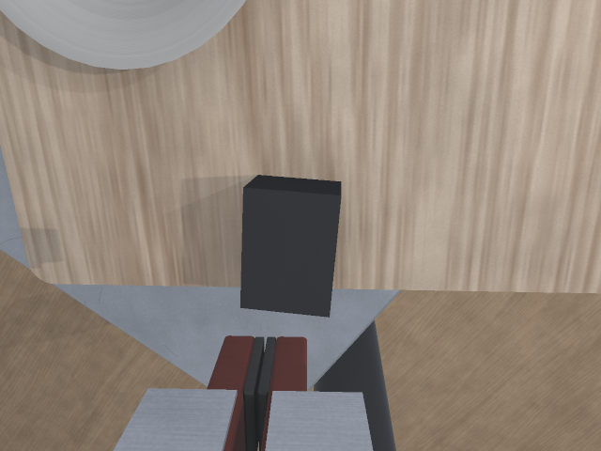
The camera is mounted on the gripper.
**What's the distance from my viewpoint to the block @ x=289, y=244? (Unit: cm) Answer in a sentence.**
The block @ x=289, y=244 is at a depth of 18.4 centimetres.

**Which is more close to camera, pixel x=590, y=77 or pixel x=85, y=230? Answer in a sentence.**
Between pixel x=590, y=77 and pixel x=85, y=230, the one more in the foreground is pixel x=590, y=77.

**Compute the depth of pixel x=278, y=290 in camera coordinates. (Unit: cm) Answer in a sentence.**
The photo places pixel x=278, y=290 at a depth of 19.1 centimetres.

